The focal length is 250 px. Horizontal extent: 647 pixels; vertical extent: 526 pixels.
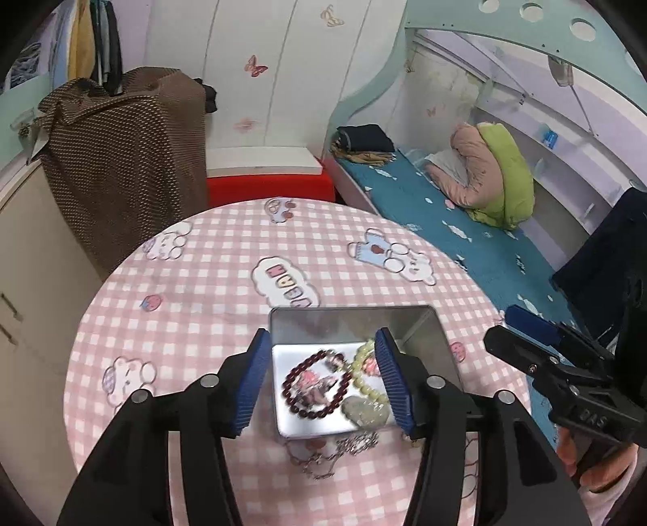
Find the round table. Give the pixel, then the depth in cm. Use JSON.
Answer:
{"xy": [194, 291], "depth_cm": 24.7}

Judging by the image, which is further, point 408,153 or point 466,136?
point 408,153

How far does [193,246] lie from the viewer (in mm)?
290

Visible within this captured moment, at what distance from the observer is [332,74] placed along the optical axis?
1.111 m

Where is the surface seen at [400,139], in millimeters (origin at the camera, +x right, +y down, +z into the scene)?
(545, -945, 1563)

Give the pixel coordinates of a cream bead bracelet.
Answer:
(366, 374)

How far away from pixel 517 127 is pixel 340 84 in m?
1.248

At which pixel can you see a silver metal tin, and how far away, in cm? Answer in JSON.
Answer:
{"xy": [351, 310], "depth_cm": 19.6}

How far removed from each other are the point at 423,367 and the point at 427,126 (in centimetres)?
194.4

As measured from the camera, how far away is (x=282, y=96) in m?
1.144

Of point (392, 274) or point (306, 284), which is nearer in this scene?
point (306, 284)

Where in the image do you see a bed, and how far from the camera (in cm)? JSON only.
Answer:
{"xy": [465, 243], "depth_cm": 100.5}

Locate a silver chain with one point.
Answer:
(340, 449)

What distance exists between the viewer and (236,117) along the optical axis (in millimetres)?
1152

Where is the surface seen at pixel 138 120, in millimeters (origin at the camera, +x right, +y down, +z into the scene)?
(-483, -391, 423)

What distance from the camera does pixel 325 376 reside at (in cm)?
21.3

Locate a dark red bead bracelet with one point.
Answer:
(313,409)

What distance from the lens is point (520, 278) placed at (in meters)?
0.934

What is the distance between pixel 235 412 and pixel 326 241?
29.7 centimetres

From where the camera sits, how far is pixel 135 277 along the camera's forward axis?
0.237 metres

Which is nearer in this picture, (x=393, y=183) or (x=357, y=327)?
(x=357, y=327)

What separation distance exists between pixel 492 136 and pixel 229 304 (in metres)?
1.571

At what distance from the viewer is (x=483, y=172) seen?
3.583 feet
